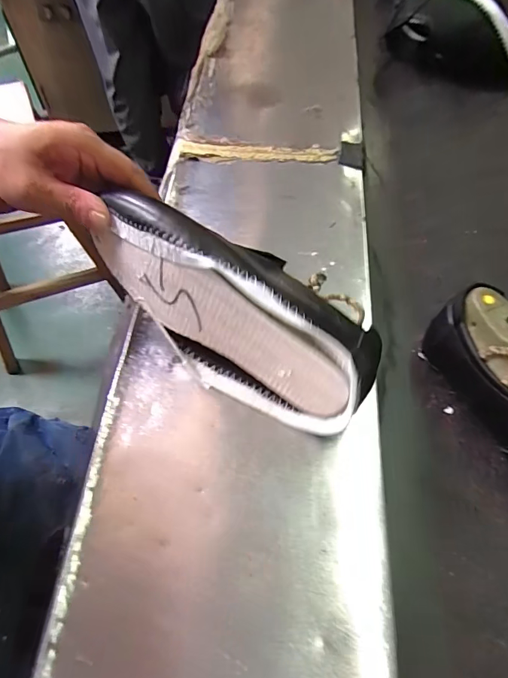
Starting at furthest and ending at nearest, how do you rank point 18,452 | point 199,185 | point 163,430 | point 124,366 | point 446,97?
point 446,97, point 199,185, point 18,452, point 124,366, point 163,430

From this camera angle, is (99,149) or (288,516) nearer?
(288,516)

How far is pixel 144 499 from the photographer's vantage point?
0.296 m

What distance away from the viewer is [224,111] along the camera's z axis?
0.591 meters

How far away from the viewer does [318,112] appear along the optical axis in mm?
587

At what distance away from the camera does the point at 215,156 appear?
0.533 metres

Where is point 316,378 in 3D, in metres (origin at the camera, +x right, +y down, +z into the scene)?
(0.045, 0.029, 0.288)

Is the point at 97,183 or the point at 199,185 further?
the point at 199,185

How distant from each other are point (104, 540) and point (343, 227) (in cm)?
37.6

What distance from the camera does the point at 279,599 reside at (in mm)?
257

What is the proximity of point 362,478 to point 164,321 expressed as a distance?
198 millimetres

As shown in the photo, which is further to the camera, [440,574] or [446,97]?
[446,97]

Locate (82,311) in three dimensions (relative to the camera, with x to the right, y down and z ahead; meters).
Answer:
(-0.506, -0.073, 1.259)

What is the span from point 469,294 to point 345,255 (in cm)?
13.0

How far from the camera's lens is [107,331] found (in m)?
1.201

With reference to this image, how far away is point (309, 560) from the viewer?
0.268 metres

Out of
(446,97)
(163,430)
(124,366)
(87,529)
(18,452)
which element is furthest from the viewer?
(446,97)

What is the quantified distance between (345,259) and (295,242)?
57 millimetres

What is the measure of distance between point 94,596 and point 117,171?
0.306 metres

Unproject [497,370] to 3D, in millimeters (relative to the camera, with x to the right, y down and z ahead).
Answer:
(200, 27, 328)

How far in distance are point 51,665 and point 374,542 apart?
0.225 m

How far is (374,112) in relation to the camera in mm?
660

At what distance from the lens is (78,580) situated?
0.865ft
